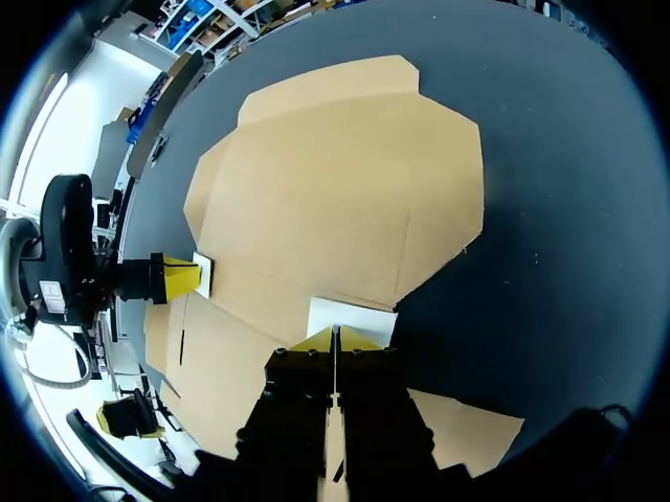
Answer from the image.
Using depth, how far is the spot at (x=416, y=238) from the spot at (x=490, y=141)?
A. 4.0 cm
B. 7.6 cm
B
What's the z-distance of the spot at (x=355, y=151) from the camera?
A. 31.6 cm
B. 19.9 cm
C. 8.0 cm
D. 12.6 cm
D
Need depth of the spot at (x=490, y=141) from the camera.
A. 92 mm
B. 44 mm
A
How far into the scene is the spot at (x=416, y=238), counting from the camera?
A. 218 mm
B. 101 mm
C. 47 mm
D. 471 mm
B
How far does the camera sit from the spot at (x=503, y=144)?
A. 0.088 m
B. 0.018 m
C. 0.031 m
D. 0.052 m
A
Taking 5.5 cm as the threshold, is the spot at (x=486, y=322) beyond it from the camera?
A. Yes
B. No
A
